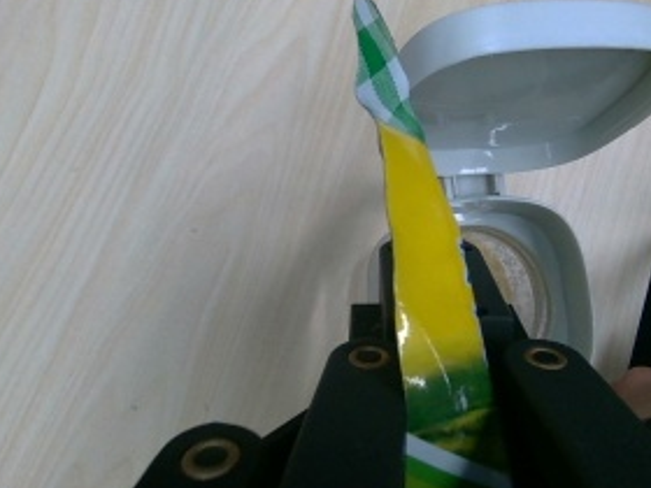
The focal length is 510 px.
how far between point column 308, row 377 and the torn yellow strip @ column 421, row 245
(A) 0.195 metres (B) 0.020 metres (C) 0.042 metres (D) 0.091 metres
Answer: (A)
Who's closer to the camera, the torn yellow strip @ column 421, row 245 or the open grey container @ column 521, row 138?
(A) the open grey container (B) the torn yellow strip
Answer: (B)
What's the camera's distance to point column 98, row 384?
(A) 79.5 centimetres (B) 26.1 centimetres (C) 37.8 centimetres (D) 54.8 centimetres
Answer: (B)
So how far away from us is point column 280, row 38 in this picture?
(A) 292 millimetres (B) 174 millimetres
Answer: (A)
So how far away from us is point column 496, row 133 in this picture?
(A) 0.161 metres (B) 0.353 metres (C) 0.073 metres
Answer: (A)
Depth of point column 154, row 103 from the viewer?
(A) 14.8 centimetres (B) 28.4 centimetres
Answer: (B)
